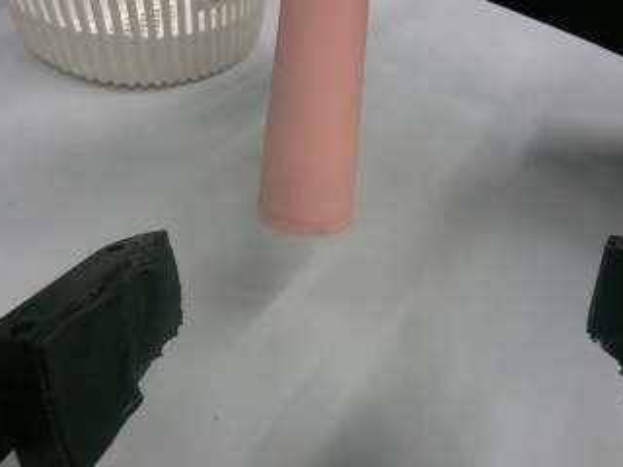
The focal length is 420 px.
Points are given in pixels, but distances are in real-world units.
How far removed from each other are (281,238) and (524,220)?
0.443 feet

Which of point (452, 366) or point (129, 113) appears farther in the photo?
point (129, 113)

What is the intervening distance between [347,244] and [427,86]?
17.2 centimetres

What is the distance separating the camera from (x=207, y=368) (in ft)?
0.49

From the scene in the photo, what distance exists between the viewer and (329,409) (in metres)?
0.15

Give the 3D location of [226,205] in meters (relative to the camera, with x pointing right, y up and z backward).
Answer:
(-0.039, 0.013, -0.202)

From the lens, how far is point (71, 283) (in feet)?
0.23

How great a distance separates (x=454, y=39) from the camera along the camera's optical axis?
0.37 m

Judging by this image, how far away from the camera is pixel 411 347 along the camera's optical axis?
16.6 centimetres

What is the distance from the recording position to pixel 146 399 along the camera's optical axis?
14.1cm

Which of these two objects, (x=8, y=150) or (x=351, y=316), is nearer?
(x=351, y=316)

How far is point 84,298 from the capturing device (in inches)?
2.58

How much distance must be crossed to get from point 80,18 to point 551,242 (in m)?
0.27

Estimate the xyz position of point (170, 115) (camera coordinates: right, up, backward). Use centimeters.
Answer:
(-7.8, 6.5, -24.0)

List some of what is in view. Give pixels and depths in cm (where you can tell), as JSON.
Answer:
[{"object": "basket", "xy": [139, 45], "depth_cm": 22.8}, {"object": "pink handle", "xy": [310, 125]}]

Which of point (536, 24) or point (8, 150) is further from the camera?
point (536, 24)

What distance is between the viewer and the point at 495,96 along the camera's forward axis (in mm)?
313

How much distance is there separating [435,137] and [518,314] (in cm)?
12.8
